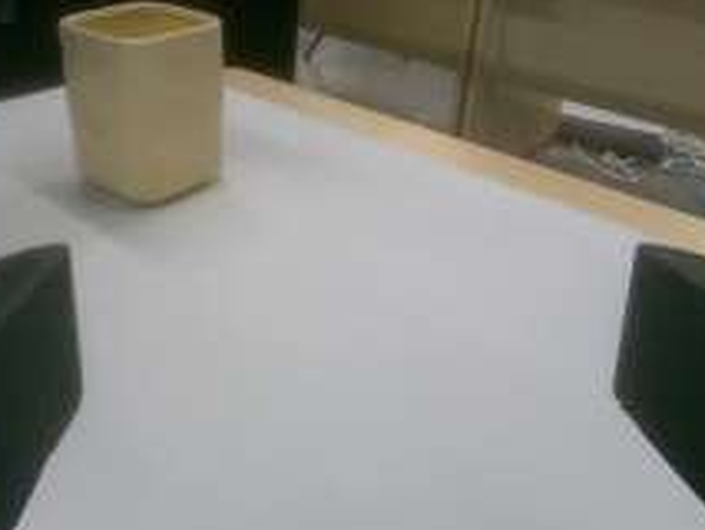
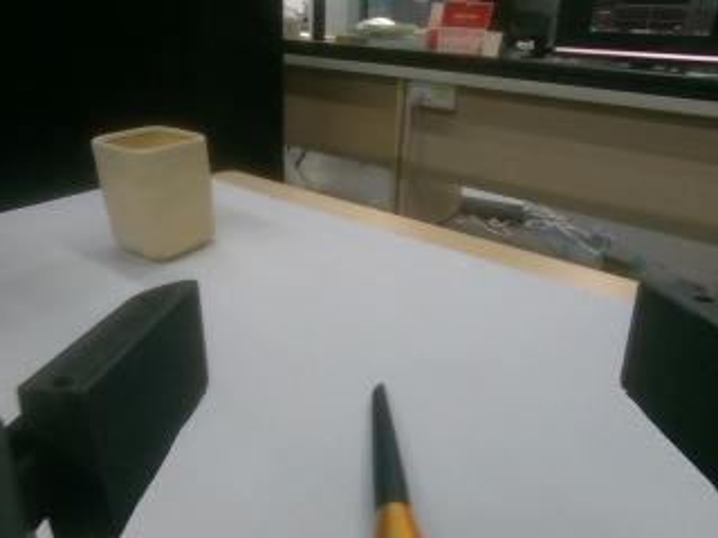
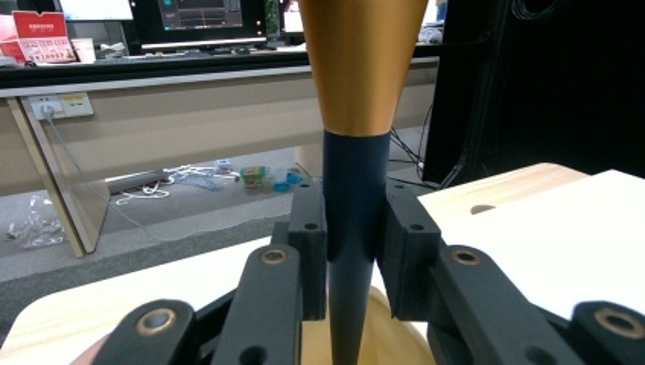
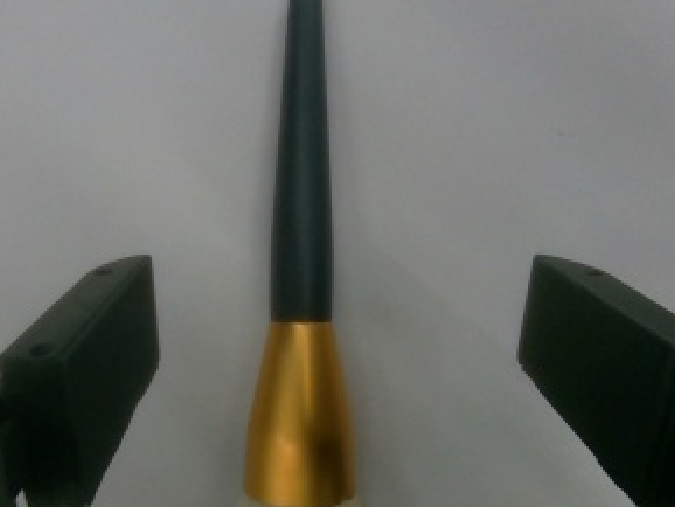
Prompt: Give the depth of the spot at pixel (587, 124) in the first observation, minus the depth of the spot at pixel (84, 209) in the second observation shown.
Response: 69.6 inches

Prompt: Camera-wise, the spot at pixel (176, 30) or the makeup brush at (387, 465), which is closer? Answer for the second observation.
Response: The makeup brush at (387, 465)

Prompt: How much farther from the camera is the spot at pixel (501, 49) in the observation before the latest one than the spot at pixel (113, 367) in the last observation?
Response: 43.1 inches

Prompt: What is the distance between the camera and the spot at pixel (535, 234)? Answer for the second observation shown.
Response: 86.1 inches

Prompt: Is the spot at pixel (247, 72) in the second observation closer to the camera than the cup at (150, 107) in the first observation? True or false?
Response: False

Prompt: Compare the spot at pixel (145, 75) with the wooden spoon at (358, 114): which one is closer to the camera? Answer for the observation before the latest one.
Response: The wooden spoon at (358, 114)

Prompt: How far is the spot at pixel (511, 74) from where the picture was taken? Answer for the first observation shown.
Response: 70.3 inches

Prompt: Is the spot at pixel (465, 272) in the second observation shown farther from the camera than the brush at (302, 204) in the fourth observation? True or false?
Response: True

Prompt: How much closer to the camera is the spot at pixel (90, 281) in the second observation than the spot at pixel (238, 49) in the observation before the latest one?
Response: 48.6 inches

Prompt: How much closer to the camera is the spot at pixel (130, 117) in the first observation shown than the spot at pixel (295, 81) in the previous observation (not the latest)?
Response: 41.2 inches

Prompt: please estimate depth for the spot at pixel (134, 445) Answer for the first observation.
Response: 11.1 inches

